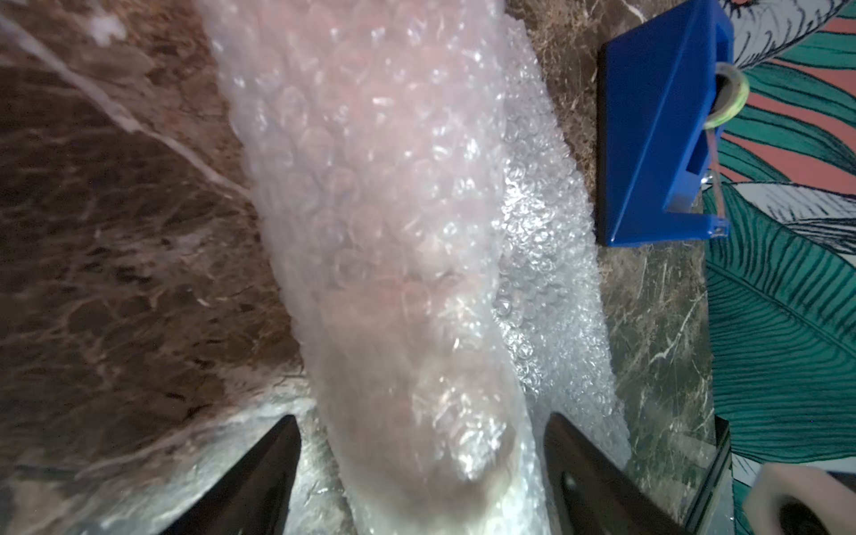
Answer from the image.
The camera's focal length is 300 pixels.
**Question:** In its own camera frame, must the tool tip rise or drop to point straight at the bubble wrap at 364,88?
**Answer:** up

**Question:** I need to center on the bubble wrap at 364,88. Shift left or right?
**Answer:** left

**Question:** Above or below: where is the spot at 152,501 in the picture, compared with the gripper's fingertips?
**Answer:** below

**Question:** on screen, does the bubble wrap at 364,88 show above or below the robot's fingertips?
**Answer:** above

